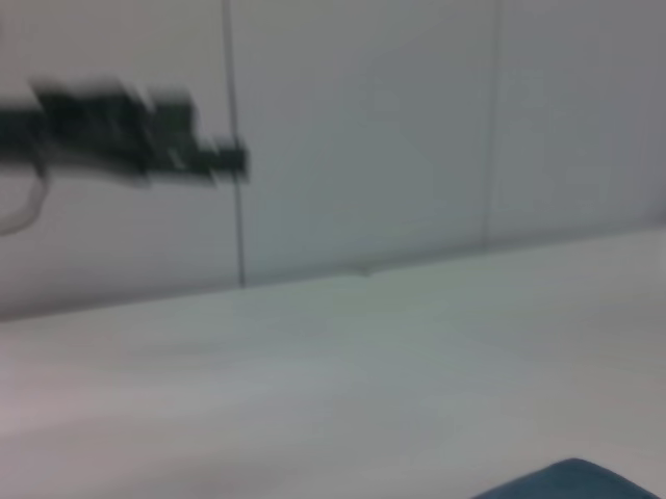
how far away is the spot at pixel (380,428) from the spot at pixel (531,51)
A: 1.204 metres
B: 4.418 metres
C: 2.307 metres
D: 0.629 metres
D
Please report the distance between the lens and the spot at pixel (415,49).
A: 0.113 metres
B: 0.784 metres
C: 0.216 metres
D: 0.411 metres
B
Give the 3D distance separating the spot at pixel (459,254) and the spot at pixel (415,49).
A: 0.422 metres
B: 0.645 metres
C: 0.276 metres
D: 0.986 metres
C
